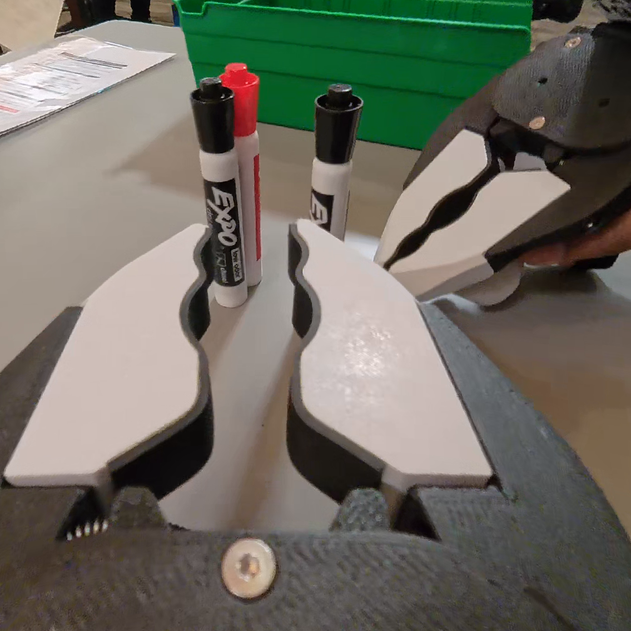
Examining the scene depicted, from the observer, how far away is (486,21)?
1.487 ft

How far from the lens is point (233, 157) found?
184mm

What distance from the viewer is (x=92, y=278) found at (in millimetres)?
254

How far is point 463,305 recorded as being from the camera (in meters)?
0.26

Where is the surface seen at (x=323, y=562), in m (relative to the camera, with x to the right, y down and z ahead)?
(0.000, 0.027, 0.055)

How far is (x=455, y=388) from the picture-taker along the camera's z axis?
8.2cm

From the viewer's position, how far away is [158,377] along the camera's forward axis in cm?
7.7

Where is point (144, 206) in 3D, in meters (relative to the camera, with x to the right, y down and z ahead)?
(-0.126, -0.081, 0.307)

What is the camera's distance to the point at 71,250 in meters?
0.27

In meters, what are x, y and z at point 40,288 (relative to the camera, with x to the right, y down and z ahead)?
(-0.163, -0.017, 0.246)

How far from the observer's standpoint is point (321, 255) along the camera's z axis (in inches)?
4.39

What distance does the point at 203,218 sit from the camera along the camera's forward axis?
0.991 ft
